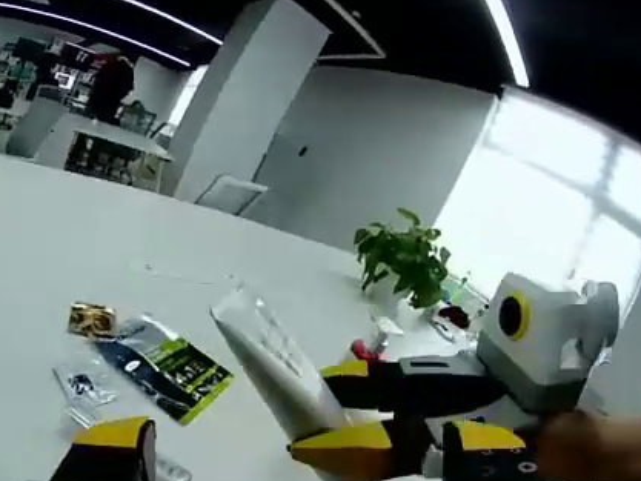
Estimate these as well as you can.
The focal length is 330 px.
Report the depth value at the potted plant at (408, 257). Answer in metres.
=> 1.055
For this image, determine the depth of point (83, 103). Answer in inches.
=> 136.9
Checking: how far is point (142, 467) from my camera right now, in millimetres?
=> 67
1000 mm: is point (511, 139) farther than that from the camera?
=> yes
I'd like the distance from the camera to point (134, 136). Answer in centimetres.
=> 265.1
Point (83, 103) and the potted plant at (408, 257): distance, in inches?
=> 191.7
